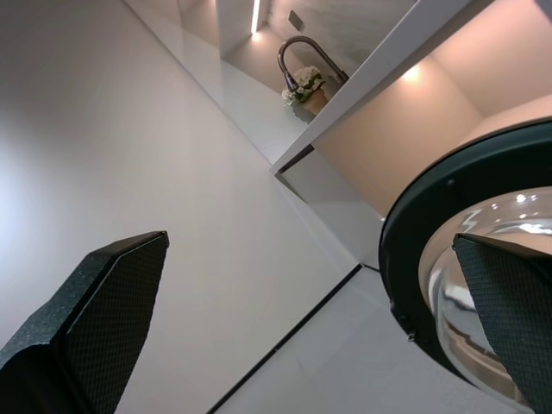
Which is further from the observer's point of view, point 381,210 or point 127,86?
point 127,86

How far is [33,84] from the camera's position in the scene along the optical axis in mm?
1621

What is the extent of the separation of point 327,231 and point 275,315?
51.9 centimetres

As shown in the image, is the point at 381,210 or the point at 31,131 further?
the point at 31,131

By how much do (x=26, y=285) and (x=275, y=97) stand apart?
1.52 m

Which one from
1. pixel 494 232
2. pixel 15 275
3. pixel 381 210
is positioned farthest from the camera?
pixel 15 275

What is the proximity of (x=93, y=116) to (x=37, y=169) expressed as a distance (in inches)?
14.41

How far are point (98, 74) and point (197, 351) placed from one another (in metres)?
1.47

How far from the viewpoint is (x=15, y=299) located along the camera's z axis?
1576 millimetres

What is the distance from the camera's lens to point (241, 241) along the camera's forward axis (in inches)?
68.51

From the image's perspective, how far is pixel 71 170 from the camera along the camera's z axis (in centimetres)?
163.3

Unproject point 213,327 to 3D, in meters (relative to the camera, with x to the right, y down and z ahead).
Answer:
(-0.301, 0.584, 1.713)

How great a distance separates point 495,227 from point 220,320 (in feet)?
5.14

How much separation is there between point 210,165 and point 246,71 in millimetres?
511

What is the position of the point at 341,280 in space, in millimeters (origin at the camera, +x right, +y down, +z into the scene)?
(370, 369, 1818)

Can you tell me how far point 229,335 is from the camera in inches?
68.01

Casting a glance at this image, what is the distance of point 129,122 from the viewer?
5.490 ft

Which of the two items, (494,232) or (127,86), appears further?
(127,86)

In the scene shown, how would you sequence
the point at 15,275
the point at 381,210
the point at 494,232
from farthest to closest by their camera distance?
the point at 15,275 → the point at 381,210 → the point at 494,232

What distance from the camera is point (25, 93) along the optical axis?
161.5 centimetres

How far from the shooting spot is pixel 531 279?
8.0cm

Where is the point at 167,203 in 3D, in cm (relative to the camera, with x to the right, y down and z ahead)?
(-52.6, -4.6, 169.1)

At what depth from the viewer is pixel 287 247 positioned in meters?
1.78
